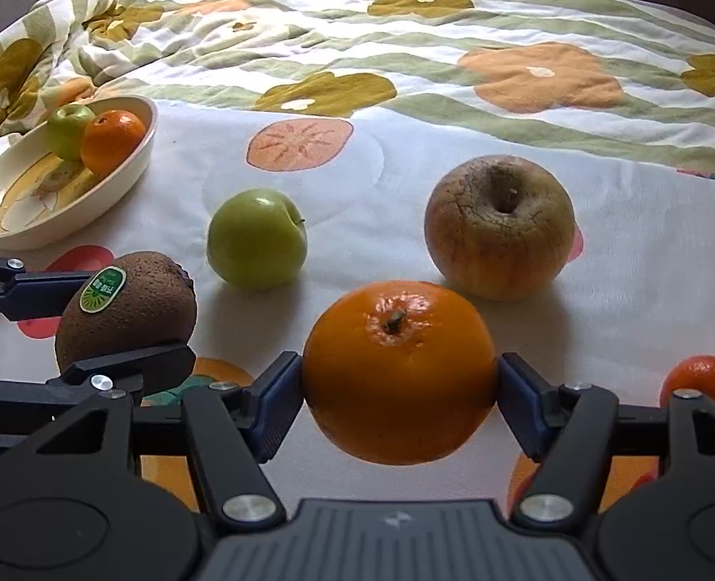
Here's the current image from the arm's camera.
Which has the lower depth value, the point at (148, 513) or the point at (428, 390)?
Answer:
the point at (148, 513)
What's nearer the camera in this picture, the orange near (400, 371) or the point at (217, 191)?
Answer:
the orange near (400, 371)
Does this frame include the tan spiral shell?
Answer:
no
